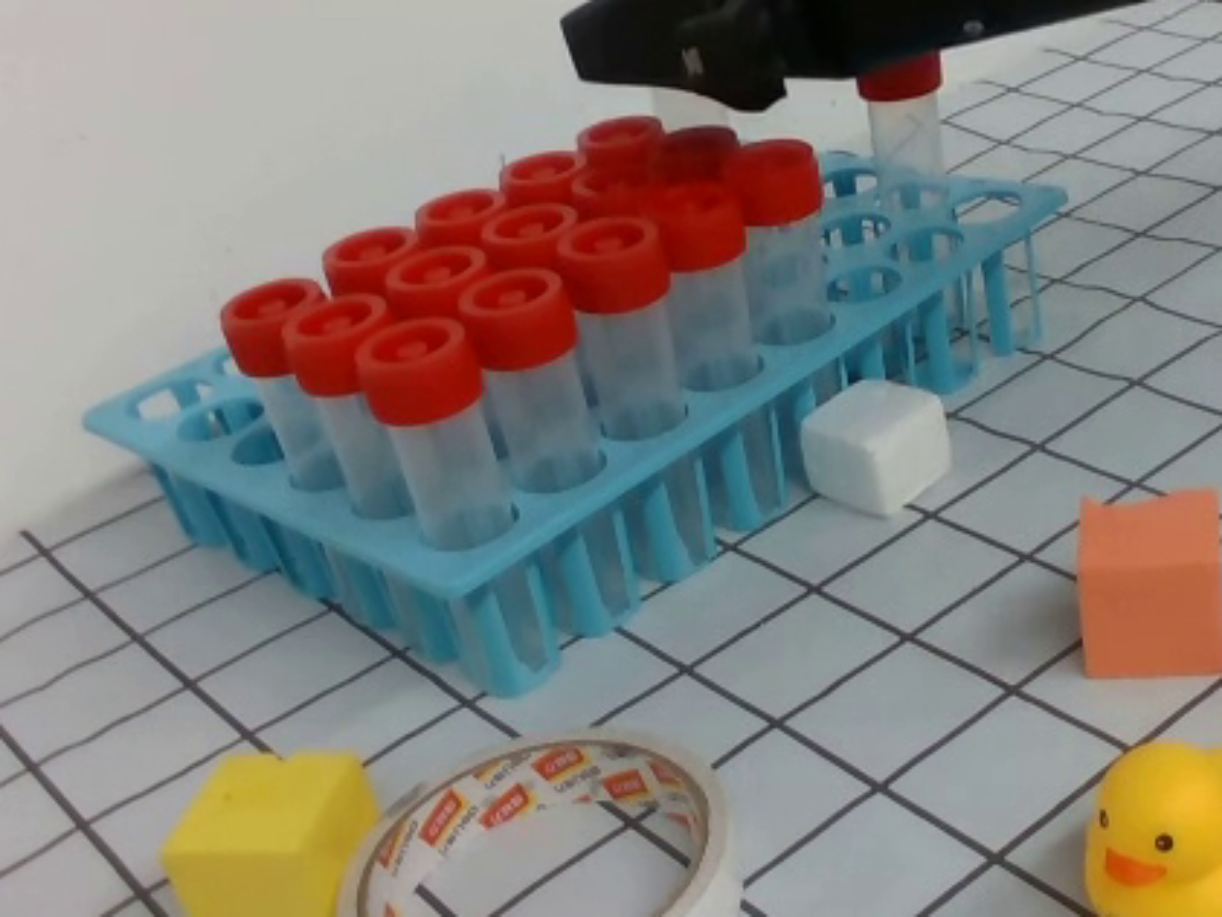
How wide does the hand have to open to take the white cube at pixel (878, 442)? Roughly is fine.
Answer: That'd be about 5 centimeters.
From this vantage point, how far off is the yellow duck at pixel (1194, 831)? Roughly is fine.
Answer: It's roughly 38 centimeters from the lens.
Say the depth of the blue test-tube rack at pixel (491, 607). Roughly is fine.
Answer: Around 49 centimeters.
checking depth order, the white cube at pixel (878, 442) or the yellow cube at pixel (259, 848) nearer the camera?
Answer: The yellow cube, by the look of it.
